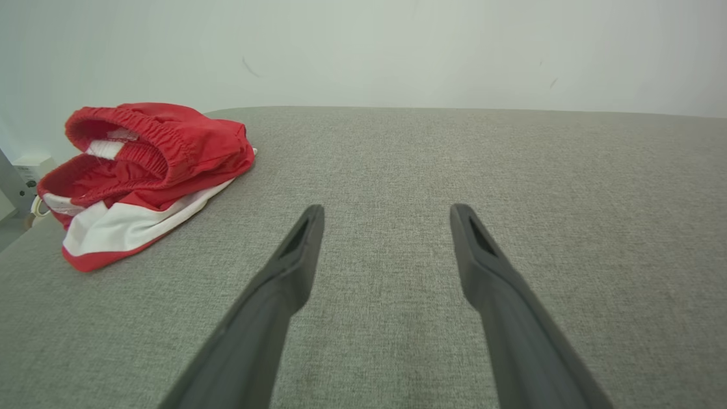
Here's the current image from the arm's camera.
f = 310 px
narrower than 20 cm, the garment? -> yes
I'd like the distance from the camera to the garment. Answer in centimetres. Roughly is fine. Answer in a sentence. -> As far as I can tell, the garment is 20 cm from the camera.
